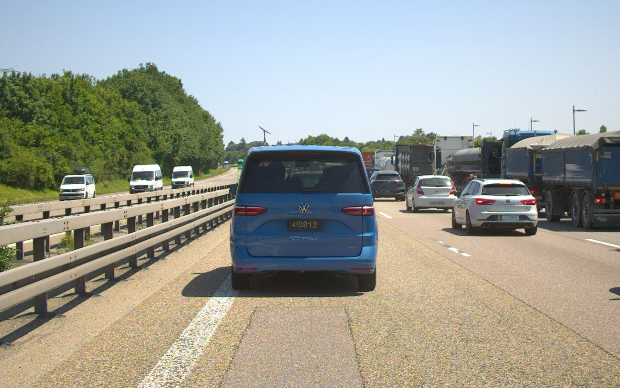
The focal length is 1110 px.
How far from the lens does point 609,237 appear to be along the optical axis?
2709 centimetres

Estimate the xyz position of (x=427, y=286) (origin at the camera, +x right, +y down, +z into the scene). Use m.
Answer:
(1.63, 1.31, 15.06)

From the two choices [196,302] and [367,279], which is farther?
[367,279]

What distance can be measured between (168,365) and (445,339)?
9.19ft

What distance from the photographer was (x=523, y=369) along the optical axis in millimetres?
8721

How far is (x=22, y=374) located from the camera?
8419 millimetres

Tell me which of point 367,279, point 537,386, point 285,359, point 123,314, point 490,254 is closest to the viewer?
point 537,386

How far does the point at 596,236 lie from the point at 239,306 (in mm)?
16478

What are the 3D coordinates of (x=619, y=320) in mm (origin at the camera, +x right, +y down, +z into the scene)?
(3268, 1356, 11593)

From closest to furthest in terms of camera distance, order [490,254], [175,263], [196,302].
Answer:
[196,302], [175,263], [490,254]

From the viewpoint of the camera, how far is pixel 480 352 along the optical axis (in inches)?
373

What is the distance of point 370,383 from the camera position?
8145 mm

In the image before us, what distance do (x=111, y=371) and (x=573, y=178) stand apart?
88.1 feet

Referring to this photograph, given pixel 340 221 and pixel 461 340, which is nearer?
pixel 461 340

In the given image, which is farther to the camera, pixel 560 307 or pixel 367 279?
pixel 367 279

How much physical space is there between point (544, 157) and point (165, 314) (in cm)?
2870

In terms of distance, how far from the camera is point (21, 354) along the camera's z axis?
930 centimetres

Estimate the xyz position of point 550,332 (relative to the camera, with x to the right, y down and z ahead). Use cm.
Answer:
(236, 137, 1074)

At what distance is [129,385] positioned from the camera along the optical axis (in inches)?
312

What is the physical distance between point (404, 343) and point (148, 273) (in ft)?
25.5

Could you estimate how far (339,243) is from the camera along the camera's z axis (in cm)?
1341

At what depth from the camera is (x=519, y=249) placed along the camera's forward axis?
884 inches

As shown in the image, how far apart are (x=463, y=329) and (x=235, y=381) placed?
3.40m
